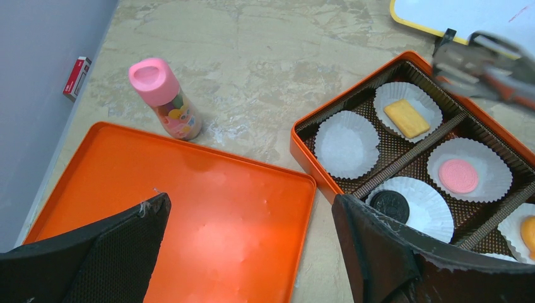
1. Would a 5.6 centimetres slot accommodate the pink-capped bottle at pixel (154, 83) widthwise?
yes
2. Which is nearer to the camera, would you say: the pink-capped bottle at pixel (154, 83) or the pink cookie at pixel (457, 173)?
the pink-capped bottle
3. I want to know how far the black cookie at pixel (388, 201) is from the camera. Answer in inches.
around 12.2 inches
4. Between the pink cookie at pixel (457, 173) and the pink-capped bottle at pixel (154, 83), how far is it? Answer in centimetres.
around 36.3 centimetres
